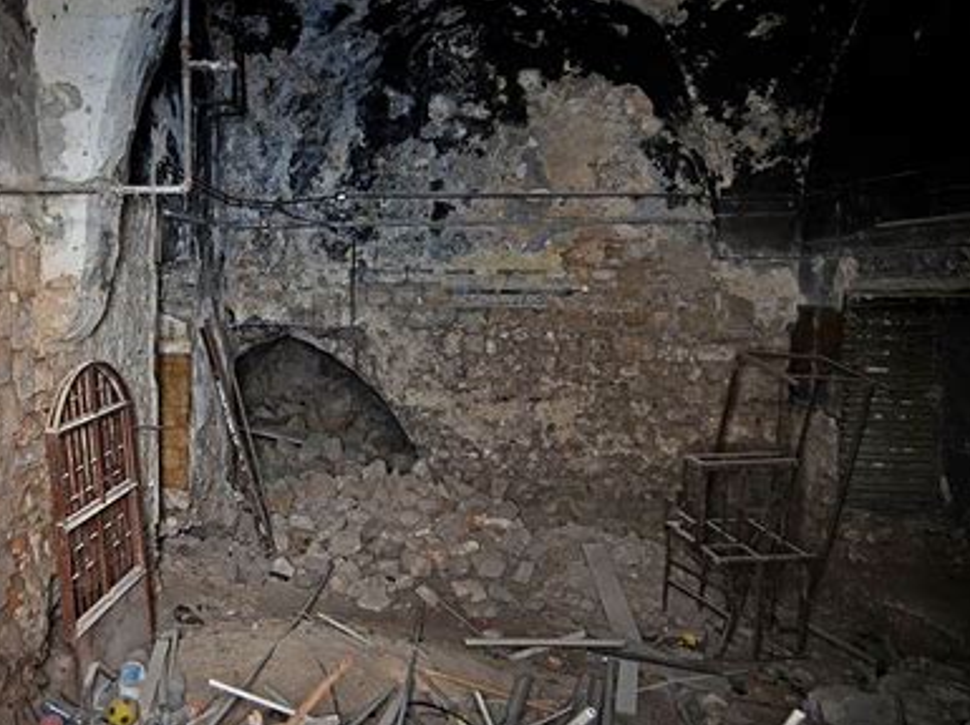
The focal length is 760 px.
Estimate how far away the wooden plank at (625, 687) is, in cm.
419.9
